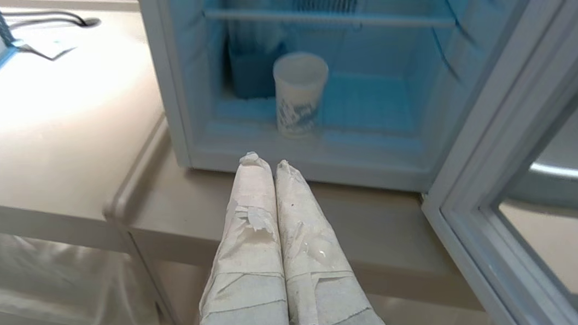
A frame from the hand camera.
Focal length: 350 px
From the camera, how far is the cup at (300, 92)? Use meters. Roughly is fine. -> Approx. 0.44 meters.
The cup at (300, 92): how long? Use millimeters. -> Approx. 110 millimeters.
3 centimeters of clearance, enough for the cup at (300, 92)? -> No.
